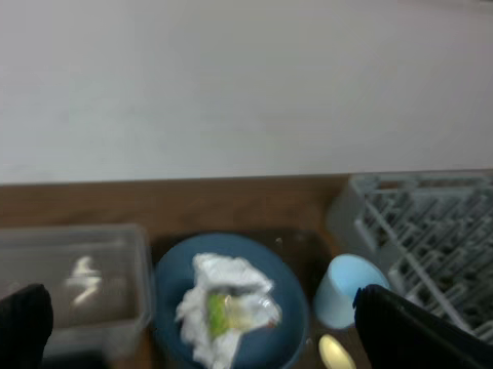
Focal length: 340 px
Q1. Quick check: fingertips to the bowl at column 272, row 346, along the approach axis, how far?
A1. about 215 mm

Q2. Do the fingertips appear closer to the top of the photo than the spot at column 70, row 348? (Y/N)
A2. Y

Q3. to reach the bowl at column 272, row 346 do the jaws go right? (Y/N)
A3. Y

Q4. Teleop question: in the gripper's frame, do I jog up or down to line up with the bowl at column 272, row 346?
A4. down

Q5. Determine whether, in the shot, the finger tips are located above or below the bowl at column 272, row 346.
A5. above

